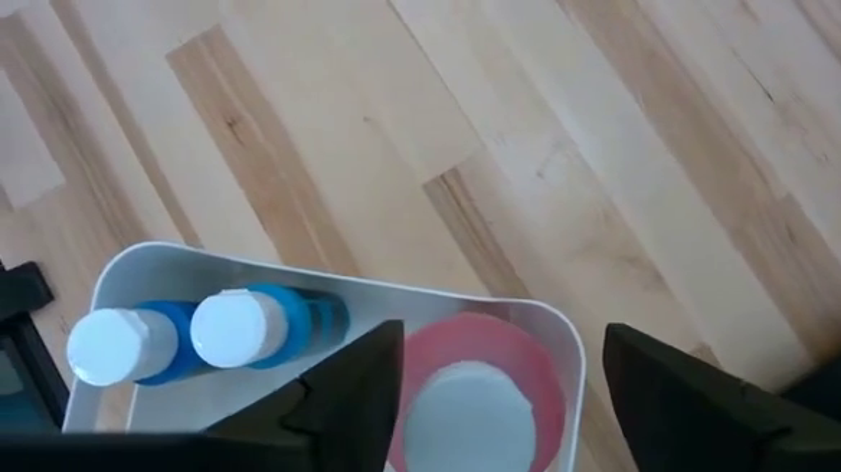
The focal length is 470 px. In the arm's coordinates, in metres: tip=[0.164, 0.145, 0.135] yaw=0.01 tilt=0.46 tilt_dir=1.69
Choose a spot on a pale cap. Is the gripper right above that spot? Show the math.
Pale cap: pixel (468, 419)
Where the gripper would land: (505, 338)
Offset right in the image: about -0.008 m
Offset up in the image: about -0.015 m
Image right, in the arm's axes = (cos(yaw), sin(yaw)) = (cos(0.01), sin(0.01)) = (1.000, 0.010)
Image up, in the arm's axes = (-sin(yaw), cos(yaw)) = (-0.010, 1.000)
Move = offset right * image right + offset up * image up = -0.008 * (1.000, 0.010) + (-0.015) * (-0.010, 1.000) = (-0.008, -0.015) m
New position = tip + move = (0.164, 0.145) + (-0.008, -0.015) = (0.156, 0.130) m
Distance to move = sqrt((-0.008)^2 + (-0.015)^2) = 0.017 m
Lined up (within 0.02 m)? 0.017 < 0.02, so yes
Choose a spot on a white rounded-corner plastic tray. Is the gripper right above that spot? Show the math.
White rounded-corner plastic tray: pixel (569, 338)
Where the gripper would land: (505, 338)
Offset right in the image: about 0.027 m
Offset up in the image: about -0.004 m
Image right, in the arm's axes = (cos(yaw), sin(yaw)) = (cos(0.01), sin(0.01)) = (1.000, 0.010)
Image up, in the arm's axes = (-sin(yaw), cos(yaw)) = (-0.010, 1.000)
Move = offset right * image right + offset up * image up = 0.027 * (1.000, 0.010) + (-0.004) * (-0.010, 1.000) = (0.027, -0.004) m
New position = tip + move = (0.164, 0.145) + (0.027, -0.004) = (0.191, 0.141) m
Distance to move = sqrt(0.027^2 + (-0.004)^2) = 0.027 m
Lined up (within 0.02 m)? 0.027 >= 0.02, so no
